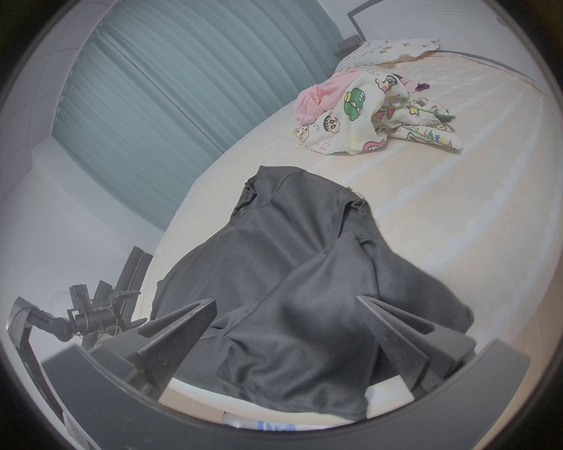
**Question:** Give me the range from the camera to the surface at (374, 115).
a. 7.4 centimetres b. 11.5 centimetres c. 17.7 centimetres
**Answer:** c

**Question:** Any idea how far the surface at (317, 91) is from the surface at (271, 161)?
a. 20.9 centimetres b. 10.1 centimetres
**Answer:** a

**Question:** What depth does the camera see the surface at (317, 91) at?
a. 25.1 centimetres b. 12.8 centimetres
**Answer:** a

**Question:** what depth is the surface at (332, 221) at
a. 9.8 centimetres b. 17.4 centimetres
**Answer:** b

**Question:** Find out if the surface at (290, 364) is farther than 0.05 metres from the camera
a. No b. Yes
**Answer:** b

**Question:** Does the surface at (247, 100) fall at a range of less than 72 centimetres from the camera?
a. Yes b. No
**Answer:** b

